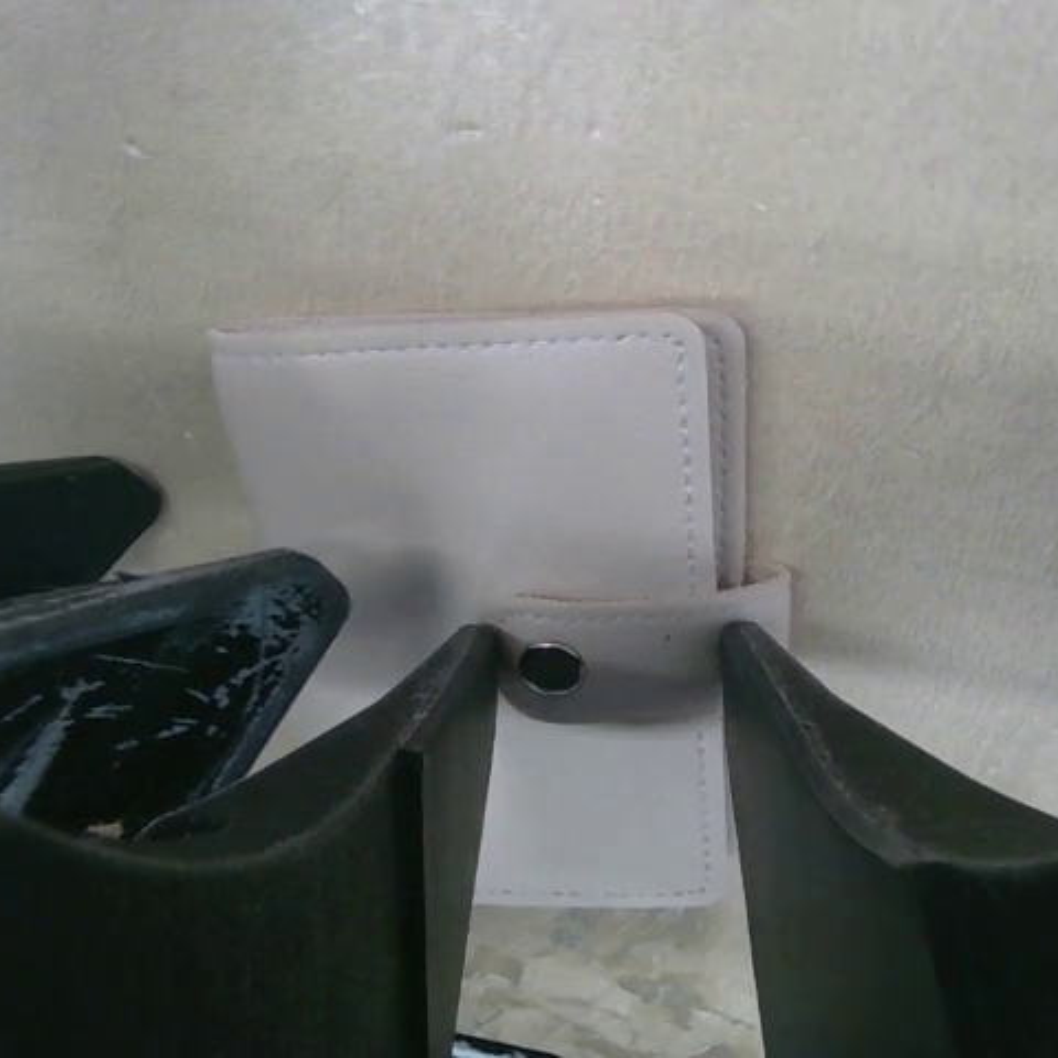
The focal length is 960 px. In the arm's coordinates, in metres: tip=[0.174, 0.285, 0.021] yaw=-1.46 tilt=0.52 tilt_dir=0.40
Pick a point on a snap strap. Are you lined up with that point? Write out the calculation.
Snap strap: at (638, 653)
Spot straight below the gripper: (611, 631)
Offset right in the image ≈ 0.004 m
Offset up in the image ≈ -0.003 m
Image right, in the arm's axes = (cos(yaw), sin(yaw)) = (cos(-1.46), sin(-1.46)) = (0.111, -0.994)
Image up, in the arm's axes = (-sin(yaw), cos(yaw)) = (0.994, 0.111)
Move = offset right · image right + offset up · image up = 0.004 · (0.111, -0.994) + (-0.003) · (0.994, 0.111) = (-0.003, -0.004) m
Goal = tip + move = (0.174, 0.285) + (-0.003, -0.004) = (0.171, 0.281) m
Distance to move = √((-0.003)² + (-0.004)²) = 0.005 m
Lined up (within 0.02 m)? 0.005 < 0.02, so yes
